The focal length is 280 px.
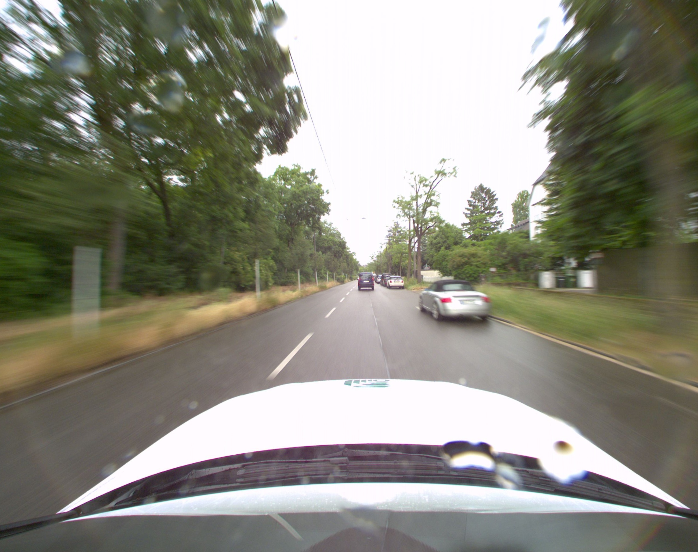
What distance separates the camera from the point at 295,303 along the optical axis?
16285mm

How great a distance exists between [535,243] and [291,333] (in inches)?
846

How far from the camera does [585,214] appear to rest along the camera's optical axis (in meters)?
9.41

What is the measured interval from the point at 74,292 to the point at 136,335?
9660 millimetres

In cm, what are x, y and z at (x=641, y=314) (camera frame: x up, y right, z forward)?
(-81, 615, 556)

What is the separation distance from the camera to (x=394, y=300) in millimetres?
16261

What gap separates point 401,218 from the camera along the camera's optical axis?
26723mm

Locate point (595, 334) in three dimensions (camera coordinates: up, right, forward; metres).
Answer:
(-1.21, 5.20, 5.63)

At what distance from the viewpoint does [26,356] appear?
16.6 ft

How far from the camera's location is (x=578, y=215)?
31.9ft

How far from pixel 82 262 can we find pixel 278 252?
85.8ft

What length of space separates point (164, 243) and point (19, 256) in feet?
40.4

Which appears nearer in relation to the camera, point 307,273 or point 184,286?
point 184,286

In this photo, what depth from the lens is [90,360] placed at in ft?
17.4

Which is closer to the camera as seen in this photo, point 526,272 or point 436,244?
point 526,272

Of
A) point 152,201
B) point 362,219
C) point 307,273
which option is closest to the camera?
point 152,201

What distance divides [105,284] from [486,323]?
54.4 feet

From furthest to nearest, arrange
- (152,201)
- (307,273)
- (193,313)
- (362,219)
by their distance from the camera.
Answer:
(307,273), (362,219), (193,313), (152,201)

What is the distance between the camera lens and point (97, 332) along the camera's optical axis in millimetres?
5771

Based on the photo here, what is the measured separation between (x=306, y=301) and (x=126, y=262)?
10141mm

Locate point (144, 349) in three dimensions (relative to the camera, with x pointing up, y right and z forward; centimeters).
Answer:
(-159, -447, 641)

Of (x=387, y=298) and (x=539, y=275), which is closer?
(x=387, y=298)

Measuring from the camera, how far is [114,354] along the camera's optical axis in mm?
5836
